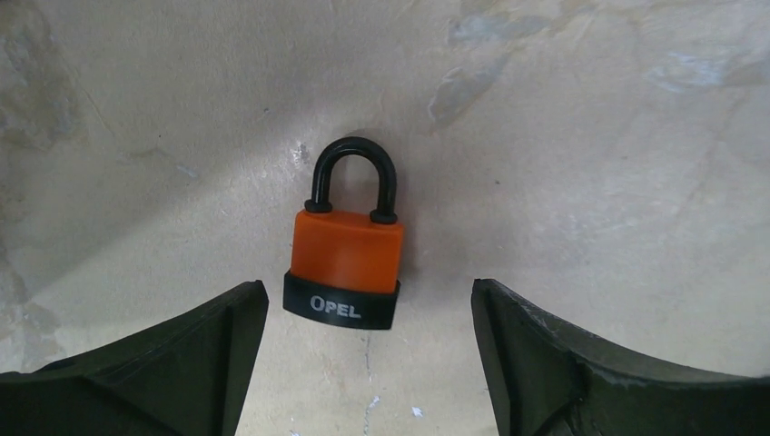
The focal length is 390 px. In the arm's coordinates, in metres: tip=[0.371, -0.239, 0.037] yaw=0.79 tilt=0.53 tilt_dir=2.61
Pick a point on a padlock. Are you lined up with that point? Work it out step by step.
Padlock: at (340, 279)
Where the gripper would land: (370, 287)
Offset right in the picture ≈ -0.011 m
Offset up in the picture ≈ 0.004 m
Picture right, in the arm's axes = (cos(yaw), sin(yaw)) = (cos(0.79), sin(0.79)) = (0.704, 0.710)
Picture up, in the arm's axes = (-sin(yaw), cos(yaw)) = (-0.710, 0.704)
Move = offset right × picture right + offset up × picture up = -0.011 × (0.704, 0.710) + 0.004 × (-0.710, 0.704) = (-0.011, -0.005) m
Target = tip + move = (0.371, -0.239) + (-0.011, -0.005) = (0.360, -0.244) m
Distance to move = √((-0.011)² + (-0.005)²) = 0.012 m
Lined up (within 0.02 m)? 0.012 < 0.02, so yes
